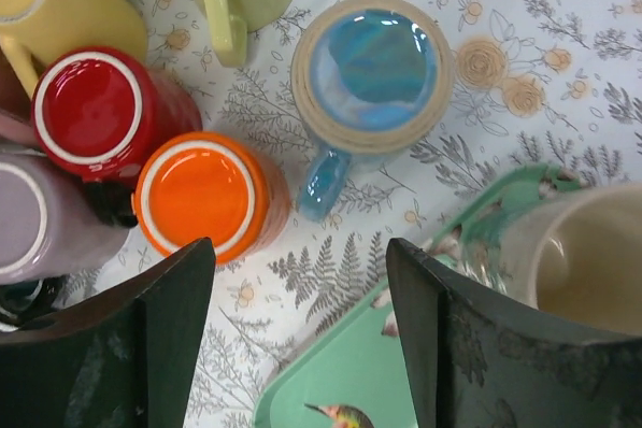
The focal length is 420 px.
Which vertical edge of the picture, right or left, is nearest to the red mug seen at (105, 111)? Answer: left
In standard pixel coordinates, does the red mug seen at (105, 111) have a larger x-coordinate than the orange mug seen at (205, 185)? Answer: no
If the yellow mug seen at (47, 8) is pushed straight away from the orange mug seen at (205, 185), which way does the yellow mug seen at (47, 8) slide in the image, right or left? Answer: left
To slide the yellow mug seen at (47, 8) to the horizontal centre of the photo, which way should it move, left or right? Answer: right
